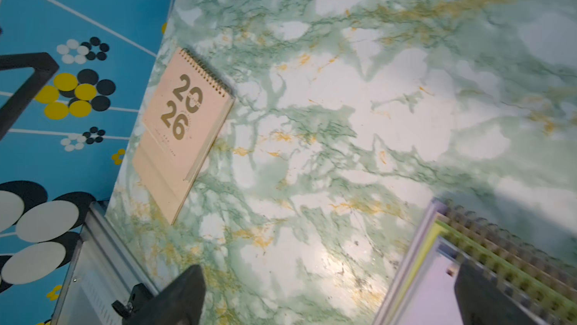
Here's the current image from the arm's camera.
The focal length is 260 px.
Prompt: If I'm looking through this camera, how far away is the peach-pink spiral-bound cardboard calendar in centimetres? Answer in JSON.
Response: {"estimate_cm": 38.5}

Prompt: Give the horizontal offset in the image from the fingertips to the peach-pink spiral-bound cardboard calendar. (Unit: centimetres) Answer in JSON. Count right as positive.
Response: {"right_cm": -21.0}

